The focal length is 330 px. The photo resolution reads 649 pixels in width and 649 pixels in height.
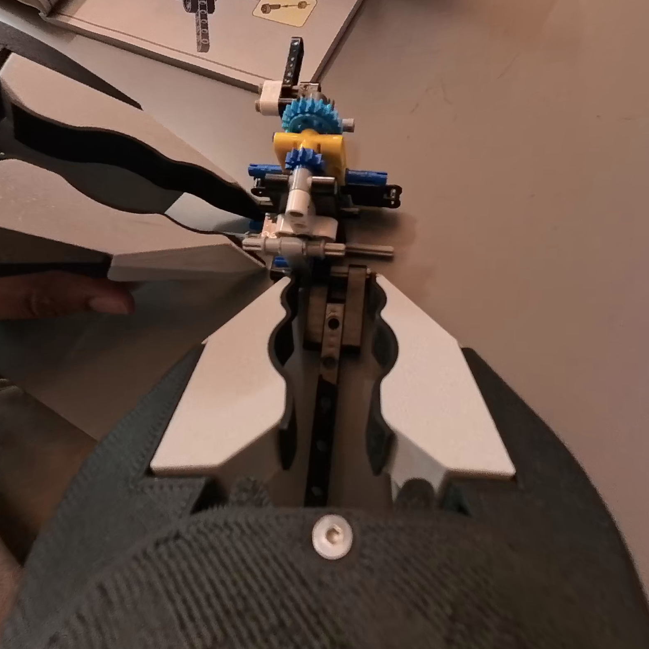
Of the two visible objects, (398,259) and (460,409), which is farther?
(398,259)

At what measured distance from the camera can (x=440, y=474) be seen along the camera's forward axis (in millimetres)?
64

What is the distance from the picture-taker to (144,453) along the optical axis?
68mm

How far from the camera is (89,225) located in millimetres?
109

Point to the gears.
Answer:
(309, 116)

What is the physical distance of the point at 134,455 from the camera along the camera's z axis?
6.8cm

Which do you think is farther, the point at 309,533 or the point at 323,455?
the point at 323,455

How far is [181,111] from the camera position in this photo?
19.0 centimetres

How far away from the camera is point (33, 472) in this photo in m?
0.16

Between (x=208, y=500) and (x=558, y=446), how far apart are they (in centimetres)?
6.9

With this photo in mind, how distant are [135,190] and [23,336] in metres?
0.10

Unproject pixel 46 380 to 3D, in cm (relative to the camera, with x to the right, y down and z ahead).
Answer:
(-13.3, 2.6, 16.7)

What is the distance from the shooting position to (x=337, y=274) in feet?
0.48

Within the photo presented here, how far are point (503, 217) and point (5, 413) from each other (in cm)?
25.9

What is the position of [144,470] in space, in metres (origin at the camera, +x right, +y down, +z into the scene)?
(-0.034, 0.027, 0.065)

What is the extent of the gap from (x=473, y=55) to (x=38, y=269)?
224mm

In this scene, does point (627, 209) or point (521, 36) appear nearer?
point (627, 209)

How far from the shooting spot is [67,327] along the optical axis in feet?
0.56
